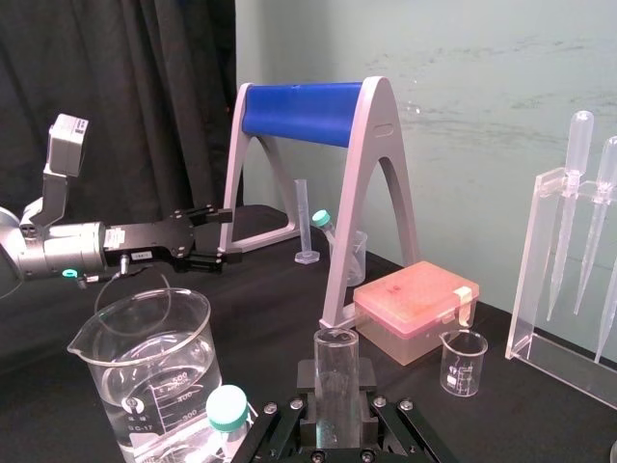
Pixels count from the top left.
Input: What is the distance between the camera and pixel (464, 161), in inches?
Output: Close to 29.3 inches.
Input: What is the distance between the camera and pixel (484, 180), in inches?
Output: Close to 28.4 inches.
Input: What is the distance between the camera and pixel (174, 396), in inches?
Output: Close to 10.5 inches.
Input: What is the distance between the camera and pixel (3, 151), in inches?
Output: Close to 40.2 inches.
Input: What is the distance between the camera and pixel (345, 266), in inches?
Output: Close to 16.5 inches.
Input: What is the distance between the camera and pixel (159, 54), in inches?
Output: Close to 37.1 inches.
